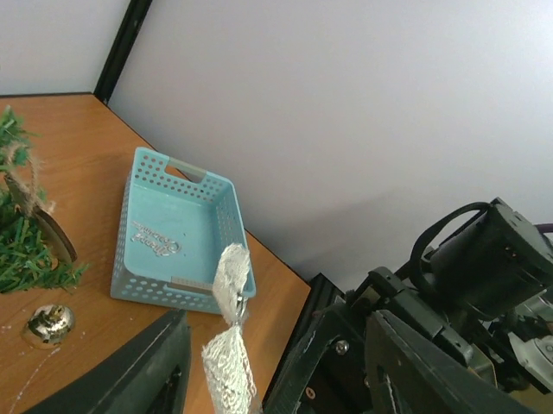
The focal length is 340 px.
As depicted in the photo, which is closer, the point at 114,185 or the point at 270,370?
the point at 270,370

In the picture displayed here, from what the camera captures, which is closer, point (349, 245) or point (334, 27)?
point (334, 27)

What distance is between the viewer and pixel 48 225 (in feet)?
0.690

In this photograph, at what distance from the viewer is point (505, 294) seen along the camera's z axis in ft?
0.677

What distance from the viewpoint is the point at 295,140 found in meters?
0.759

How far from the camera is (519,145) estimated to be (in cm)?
60.9

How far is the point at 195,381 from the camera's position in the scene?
0.466 meters

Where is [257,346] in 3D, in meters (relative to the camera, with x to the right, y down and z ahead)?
(-0.028, 0.236, 0.574)

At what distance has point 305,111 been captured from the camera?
73.0cm

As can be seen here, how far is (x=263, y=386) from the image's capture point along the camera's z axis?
52.4cm

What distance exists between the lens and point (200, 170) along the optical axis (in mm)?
696

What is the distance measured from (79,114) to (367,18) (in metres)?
0.628

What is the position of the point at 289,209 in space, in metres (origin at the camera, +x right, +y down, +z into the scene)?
(0.037, 0.003, 0.820)

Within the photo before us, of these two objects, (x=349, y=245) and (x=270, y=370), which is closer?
(x=270, y=370)

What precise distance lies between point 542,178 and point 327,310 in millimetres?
641

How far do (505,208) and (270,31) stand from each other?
2.053 feet

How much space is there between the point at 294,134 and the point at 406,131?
0.235 meters
